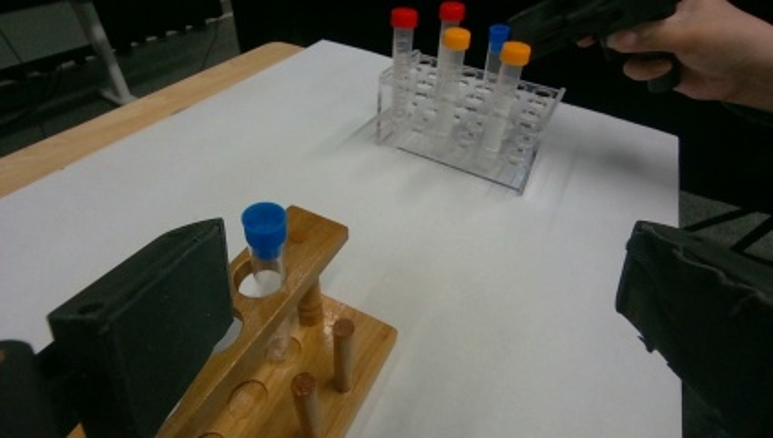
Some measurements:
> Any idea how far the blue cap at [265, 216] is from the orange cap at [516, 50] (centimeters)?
Approx. 24.2 centimeters.
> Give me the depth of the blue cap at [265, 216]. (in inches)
Approx. 5.8 inches.
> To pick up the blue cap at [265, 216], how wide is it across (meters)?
Approx. 0.014 meters.
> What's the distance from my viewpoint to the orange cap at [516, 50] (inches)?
Approx. 11.7 inches.
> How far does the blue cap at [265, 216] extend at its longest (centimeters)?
Approx. 2.1 centimeters.
